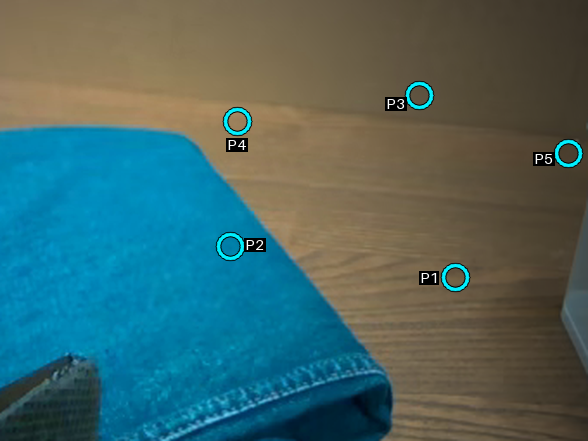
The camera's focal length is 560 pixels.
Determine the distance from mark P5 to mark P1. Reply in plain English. Close to 0.270 m.
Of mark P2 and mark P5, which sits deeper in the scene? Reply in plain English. Mark P5, it's more distant.
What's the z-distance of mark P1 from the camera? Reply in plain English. Looks like 0.382 m.
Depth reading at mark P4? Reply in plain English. 0.580 m or so.
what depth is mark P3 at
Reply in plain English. Maybe 0.600 m.
